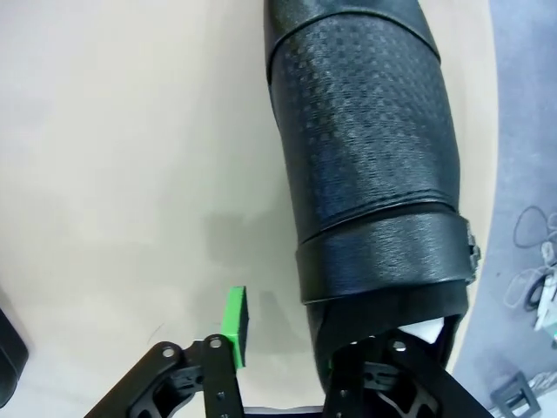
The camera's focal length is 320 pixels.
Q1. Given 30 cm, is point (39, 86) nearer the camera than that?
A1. yep

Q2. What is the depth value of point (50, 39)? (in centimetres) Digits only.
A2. 12.3

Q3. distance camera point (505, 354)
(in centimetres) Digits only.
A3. 164.2

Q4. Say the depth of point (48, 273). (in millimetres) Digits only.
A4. 185

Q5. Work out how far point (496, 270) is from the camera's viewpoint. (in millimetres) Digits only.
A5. 1316

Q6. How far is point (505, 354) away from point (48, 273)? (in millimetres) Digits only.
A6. 2457

